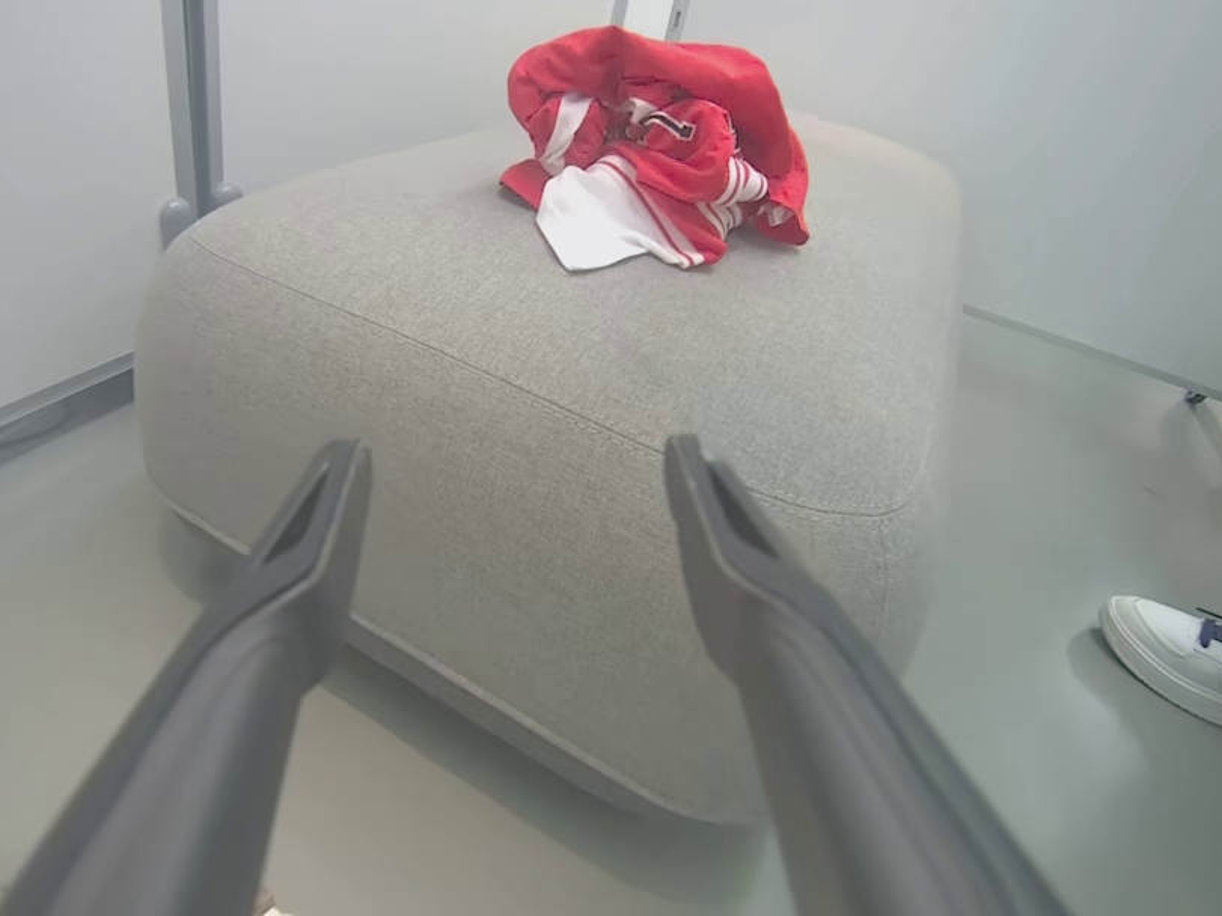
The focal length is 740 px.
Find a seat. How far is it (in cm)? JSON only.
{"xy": [529, 434], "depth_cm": 41.2}
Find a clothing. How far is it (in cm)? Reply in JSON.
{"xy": [657, 139], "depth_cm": 51.8}
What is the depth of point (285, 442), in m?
0.49
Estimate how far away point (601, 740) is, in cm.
45.4
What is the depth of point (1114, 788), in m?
0.64
